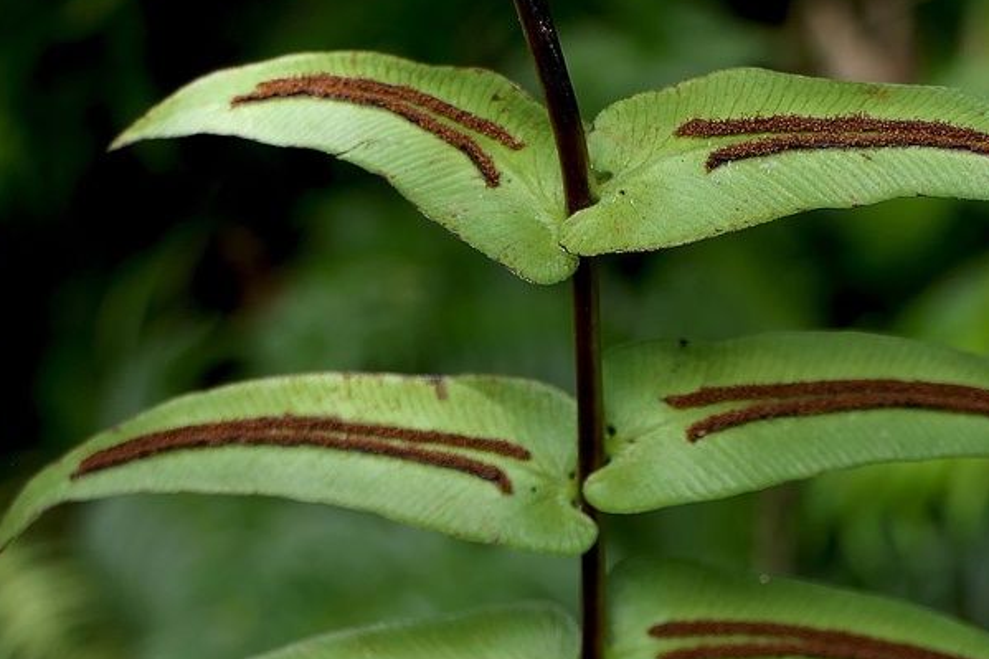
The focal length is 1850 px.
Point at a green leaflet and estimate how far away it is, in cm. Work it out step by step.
Location: (349, 453)
Edge pixels: (47, 468), (572, 458)
Apparent size = sqrt((572 - 47)^2 + (468 - 458)^2) = 525 px
True size ≈ 3.9 cm
Depth = focal length * true size / apparent size = 1850 * 3.9 / 525 = 13.7 cm
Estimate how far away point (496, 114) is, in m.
0.133
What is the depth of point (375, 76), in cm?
13.3
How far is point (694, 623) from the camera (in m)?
0.142
